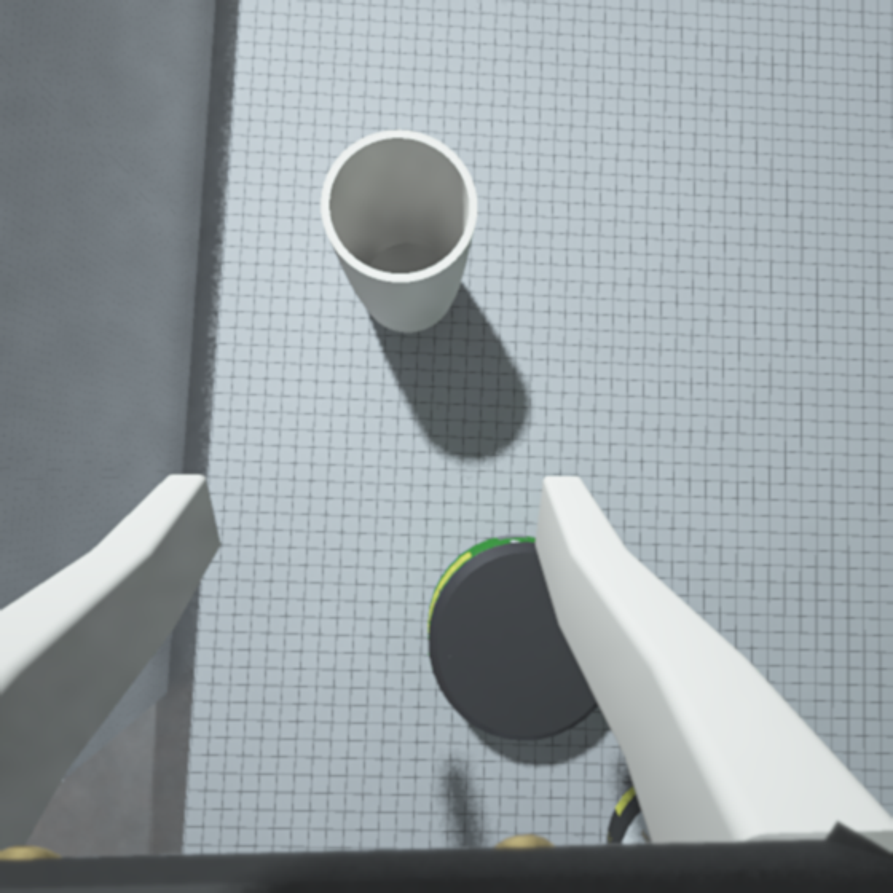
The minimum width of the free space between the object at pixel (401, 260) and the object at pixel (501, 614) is 10.6 cm.
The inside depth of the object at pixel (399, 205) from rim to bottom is 7.8 cm.
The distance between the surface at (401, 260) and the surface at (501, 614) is 17.6 cm.
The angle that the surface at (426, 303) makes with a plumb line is 2°.
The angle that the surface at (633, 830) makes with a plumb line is 0°.
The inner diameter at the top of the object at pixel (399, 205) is 5.0 cm.
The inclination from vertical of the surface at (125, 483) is 0°.
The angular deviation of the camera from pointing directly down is 4°.
